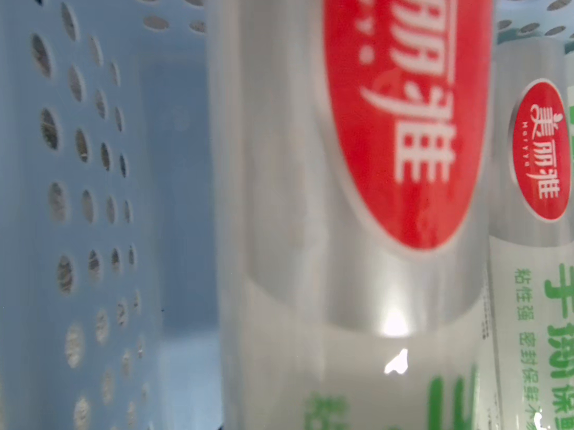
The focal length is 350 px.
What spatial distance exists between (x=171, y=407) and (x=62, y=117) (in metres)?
0.110

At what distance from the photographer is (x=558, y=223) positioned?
12.1 centimetres

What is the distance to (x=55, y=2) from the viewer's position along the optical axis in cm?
9.3

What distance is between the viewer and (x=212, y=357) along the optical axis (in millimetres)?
151

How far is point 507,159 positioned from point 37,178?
144 mm

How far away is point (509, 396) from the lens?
0.122 m

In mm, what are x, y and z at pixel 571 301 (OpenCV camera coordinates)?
(113, 32, 120)

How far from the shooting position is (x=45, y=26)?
0.089 meters

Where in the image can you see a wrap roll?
(342, 290)

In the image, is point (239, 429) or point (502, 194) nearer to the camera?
point (239, 429)

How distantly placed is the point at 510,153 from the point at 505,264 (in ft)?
0.134

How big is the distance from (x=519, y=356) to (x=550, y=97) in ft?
0.317

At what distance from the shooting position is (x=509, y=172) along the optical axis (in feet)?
0.411

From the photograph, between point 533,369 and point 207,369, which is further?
point 207,369

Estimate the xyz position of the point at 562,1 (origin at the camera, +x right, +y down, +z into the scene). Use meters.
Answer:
(0.100, -0.073, 0.116)

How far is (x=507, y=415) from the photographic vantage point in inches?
4.83

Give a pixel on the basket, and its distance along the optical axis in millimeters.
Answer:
(16, 209), 79 millimeters

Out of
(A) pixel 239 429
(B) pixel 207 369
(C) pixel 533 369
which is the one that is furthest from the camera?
(B) pixel 207 369

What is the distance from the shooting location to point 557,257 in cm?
12.1
